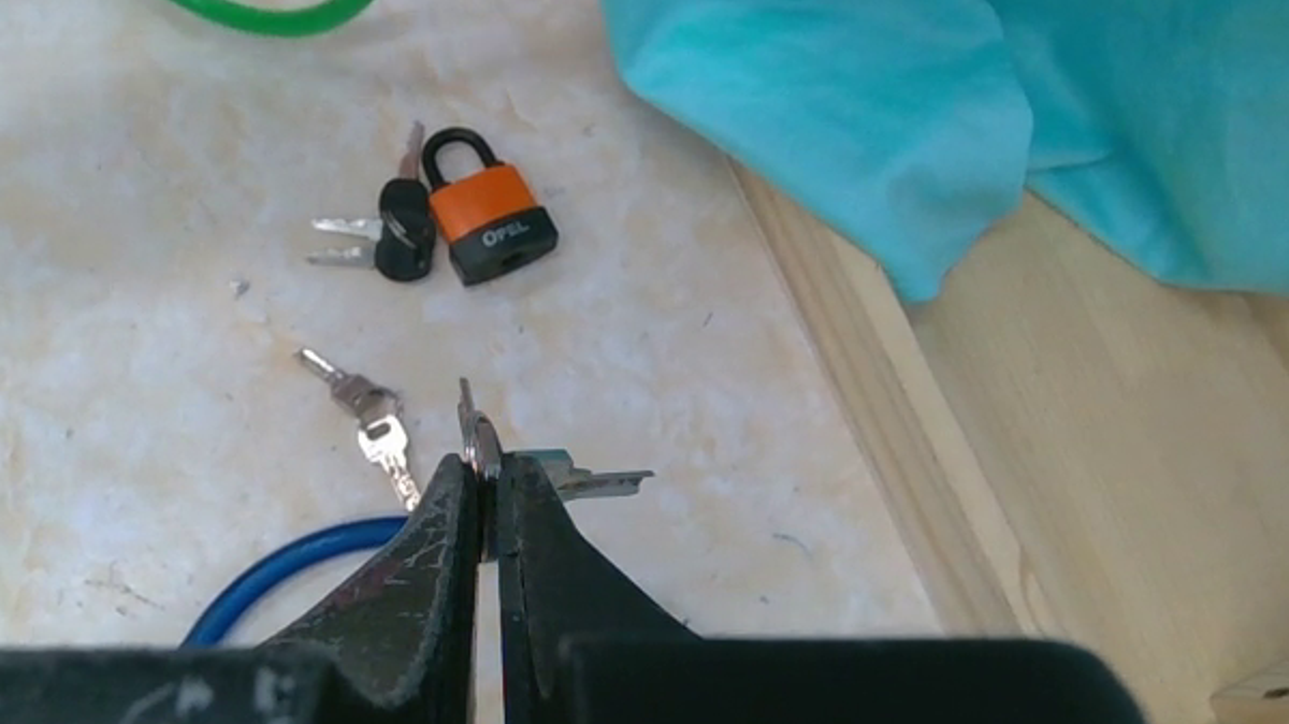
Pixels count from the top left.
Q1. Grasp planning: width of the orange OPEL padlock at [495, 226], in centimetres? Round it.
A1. Roughly 4 centimetres

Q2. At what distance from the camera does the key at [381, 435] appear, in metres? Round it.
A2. Roughly 0.39 metres

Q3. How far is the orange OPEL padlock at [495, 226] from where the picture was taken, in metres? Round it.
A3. Roughly 0.39 metres

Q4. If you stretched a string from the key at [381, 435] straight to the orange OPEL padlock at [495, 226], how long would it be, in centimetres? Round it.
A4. Roughly 10 centimetres

